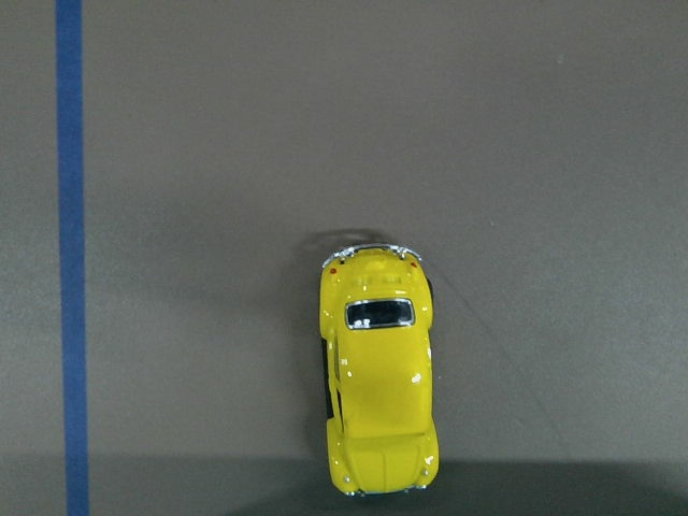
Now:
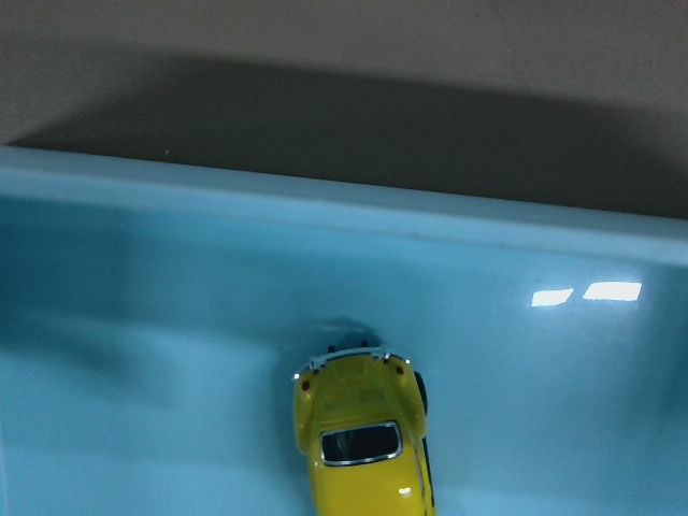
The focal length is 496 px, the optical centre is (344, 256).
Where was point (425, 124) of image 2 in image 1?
[529, 493]
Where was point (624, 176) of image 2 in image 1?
out of view
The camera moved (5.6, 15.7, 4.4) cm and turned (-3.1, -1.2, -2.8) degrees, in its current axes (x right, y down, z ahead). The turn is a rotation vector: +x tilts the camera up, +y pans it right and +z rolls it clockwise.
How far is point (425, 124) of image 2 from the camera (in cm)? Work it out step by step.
Match in image 1: (529, 493)
Lens distortion: small
Corrected for the turn = (529, 493) rotated by (3.1, 1.2, 2.8) degrees = (525, 471)
Disparity in y = 471 - 124 = 347 px
Pixels from centre = 471 - 256 = 215 px
Depth = (focal length * move down - pixels from centre * move ahead) / disparity = (496 * 15.7 - 215 * 4.4) / 347 = (7787.2 - 946) / 347 = 6841.2 / 347 = 19.7 cm
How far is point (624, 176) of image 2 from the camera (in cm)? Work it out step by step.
Match in image 1: out of view, so can't triangulate
Estimated depth ~ 20.1 cm
